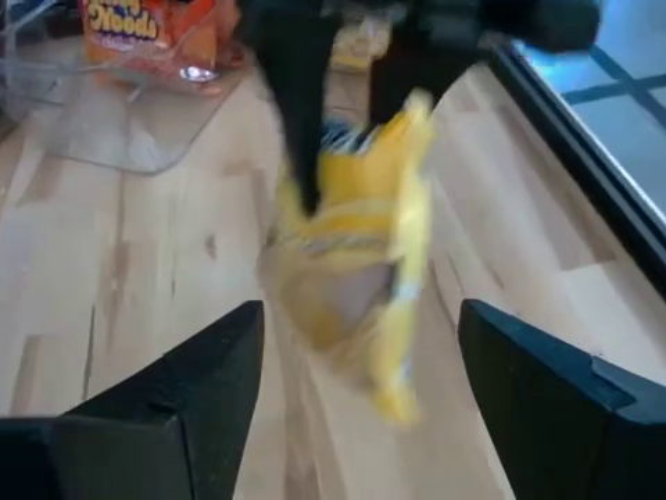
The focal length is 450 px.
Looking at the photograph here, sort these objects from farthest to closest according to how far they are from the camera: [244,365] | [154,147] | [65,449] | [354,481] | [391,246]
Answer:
[154,147], [354,481], [391,246], [244,365], [65,449]

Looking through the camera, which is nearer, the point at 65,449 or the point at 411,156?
the point at 65,449

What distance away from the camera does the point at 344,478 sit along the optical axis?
233mm

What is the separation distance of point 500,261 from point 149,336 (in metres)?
0.24

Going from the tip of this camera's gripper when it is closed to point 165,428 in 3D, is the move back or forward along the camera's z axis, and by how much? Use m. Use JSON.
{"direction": "back", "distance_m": 0.056}

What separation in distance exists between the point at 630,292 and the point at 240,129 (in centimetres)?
33.0

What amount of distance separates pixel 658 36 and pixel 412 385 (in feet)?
7.57

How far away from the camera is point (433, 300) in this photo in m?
0.29

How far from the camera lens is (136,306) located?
30.7 cm

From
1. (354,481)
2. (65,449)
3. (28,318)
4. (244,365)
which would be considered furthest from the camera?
(28,318)

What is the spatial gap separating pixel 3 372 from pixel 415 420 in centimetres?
25.8

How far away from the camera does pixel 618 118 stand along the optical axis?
5.218ft

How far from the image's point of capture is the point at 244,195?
36.3 centimetres

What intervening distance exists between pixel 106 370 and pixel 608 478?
11.27 inches

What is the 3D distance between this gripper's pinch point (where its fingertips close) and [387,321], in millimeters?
57

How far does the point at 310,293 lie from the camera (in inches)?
6.90

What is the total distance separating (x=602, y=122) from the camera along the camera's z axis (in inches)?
62.18

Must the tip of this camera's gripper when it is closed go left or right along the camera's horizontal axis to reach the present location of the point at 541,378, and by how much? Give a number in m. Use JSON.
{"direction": "right", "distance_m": 0.025}

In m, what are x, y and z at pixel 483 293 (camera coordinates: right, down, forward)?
(0.097, 0.028, 0.292)

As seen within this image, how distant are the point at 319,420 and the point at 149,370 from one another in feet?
0.65

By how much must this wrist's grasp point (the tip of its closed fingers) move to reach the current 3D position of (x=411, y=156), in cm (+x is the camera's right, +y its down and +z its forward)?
(1.8, -5.2, 5.1)

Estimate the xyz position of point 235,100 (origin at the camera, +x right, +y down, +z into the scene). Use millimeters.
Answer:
(-95, -145, 440)

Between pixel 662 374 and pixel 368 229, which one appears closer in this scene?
pixel 368 229

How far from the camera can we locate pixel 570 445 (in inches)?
2.73

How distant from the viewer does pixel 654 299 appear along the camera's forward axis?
28.0 cm

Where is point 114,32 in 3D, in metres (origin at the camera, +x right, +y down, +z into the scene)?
(-0.204, -0.203, 0.418)

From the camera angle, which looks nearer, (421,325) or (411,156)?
(411,156)
